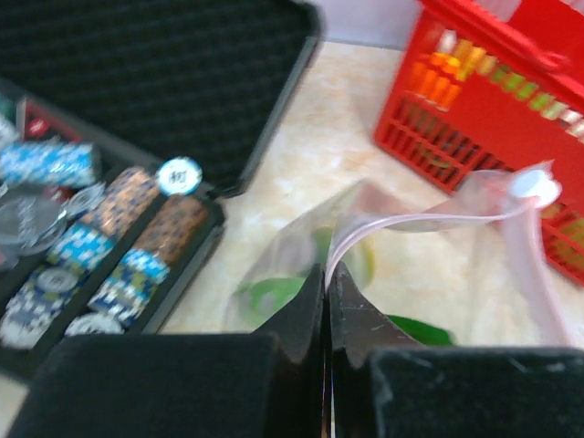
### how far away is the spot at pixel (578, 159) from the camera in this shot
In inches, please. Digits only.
15.1

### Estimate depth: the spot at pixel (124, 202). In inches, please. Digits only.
14.5

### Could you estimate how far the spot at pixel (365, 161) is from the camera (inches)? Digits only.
21.4

